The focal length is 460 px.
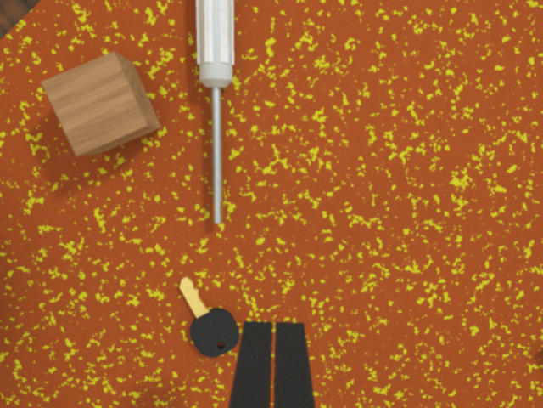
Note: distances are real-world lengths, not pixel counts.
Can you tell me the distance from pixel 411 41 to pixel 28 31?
177 millimetres

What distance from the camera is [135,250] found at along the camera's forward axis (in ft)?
0.748

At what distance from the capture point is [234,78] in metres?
0.218

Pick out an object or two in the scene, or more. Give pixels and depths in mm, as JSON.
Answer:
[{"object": "screwdriver", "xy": [215, 75], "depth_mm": 203}, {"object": "key", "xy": [209, 324], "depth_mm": 232}, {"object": "block", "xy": [101, 104], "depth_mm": 186}]

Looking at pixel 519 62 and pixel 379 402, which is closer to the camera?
pixel 519 62

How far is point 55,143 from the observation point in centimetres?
21.9

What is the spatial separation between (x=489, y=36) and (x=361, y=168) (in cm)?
8.7

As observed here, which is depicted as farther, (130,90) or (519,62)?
(519,62)

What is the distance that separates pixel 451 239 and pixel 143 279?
0.511ft

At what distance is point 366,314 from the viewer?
0.239m

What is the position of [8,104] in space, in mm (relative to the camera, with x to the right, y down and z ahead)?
(-121, -46, 215)

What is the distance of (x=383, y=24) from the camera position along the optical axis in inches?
8.59

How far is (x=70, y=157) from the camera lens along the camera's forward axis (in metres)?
0.220

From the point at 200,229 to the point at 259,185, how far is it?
0.036 metres

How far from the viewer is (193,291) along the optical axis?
0.229 meters

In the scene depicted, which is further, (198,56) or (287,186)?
(287,186)

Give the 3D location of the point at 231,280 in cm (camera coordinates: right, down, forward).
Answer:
(-2.0, 3.8, 23.3)

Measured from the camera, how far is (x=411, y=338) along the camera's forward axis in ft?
0.795
